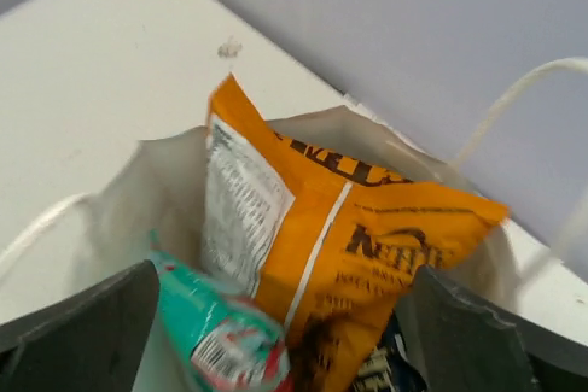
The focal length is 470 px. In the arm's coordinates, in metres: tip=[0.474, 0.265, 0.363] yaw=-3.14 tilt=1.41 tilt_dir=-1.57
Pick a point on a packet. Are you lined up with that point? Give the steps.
Packet: pixel (321, 233)
Where the gripper would land if lowered straight down: (284, 351)
Gap right in the image ≈ 0.015 m
Gap up in the image ≈ 0.044 m
Image right, in the arm's axes = (cos(yaw), sin(yaw)) = (cos(-3.14), sin(-3.14)) = (-1.000, -0.002)
Image up, in the arm's axes = (-sin(yaw), cos(yaw)) = (0.002, -1.000)
Move = gap right × image right + gap up × image up = 0.015 × (-1.000, -0.002) + 0.044 × (0.002, -1.000) = (-0.015, -0.044) m
Target = tip + move = (0.474, 0.265) + (-0.015, -0.044) = (0.459, 0.221) m
Length of the move = √((-0.015)² + (-0.044)²) = 0.046 m
Lined up (within 0.02 m)? 0.046 ≥ 0.02, so no
